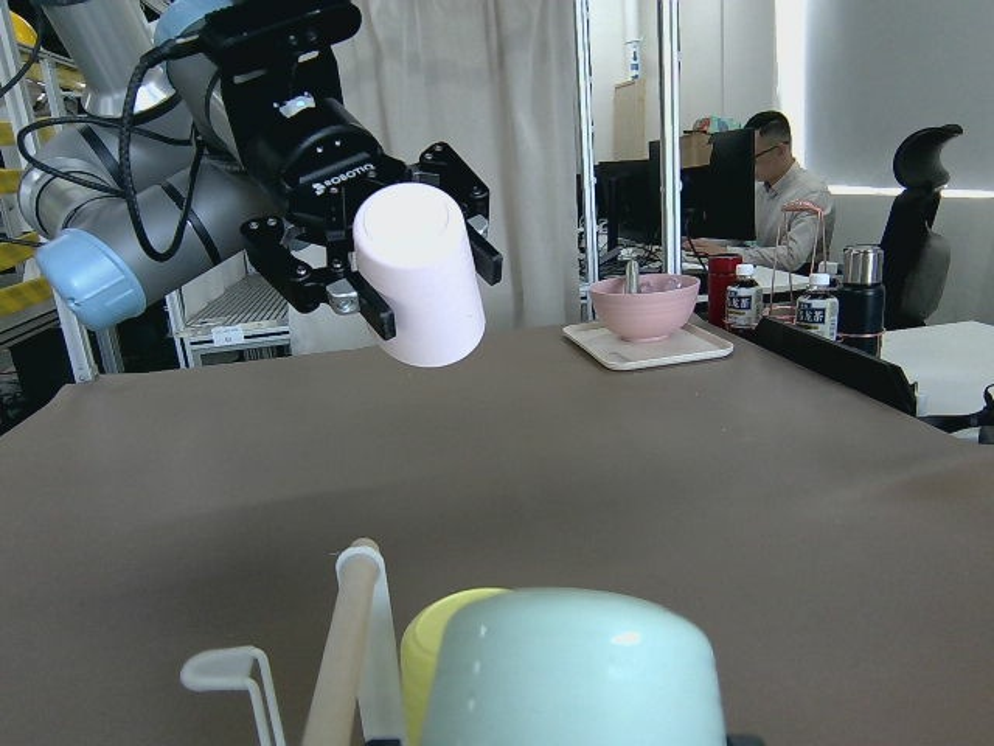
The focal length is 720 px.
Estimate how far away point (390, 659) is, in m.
0.304
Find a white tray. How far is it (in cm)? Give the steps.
Location: (691, 342)
Endpoints: (578, 345), (732, 347)
Apparent size = √((732 − 578)² + (347 − 345)²) = 154 px
Actual size ≈ 25.6 cm
Distance = focal length × actual size / apparent size = 720 × 25.6 / 154 = 119.7 cm
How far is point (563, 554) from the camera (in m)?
0.624
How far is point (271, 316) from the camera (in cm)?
204.2
